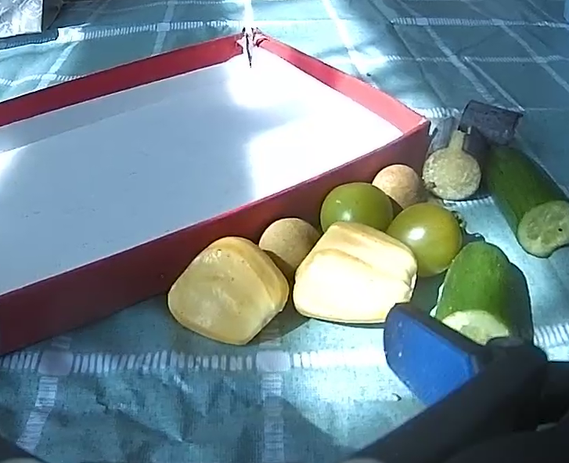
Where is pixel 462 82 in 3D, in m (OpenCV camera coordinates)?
(0.148, -0.116, 0.449)

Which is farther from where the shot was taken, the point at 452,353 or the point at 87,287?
the point at 87,287

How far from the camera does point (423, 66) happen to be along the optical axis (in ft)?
1.561

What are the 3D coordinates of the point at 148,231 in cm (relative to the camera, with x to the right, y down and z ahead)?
(-7.0, 0.0, 29.5)

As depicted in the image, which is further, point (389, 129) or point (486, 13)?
point (486, 13)

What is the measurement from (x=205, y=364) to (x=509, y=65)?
39.6cm

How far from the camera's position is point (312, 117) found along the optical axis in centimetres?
39.0

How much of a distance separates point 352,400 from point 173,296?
3.34 inches

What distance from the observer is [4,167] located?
0.340 metres

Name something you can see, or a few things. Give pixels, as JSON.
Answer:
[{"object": "empty red cardboard tray", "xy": [86, 266]}]

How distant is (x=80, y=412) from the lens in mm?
207

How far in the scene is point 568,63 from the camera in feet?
1.612

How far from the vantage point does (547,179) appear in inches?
11.05

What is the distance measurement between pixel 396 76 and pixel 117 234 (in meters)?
0.277

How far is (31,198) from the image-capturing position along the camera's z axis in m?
0.314

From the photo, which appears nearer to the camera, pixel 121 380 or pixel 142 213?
pixel 121 380

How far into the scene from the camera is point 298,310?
0.794 ft

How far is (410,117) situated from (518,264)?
109 mm
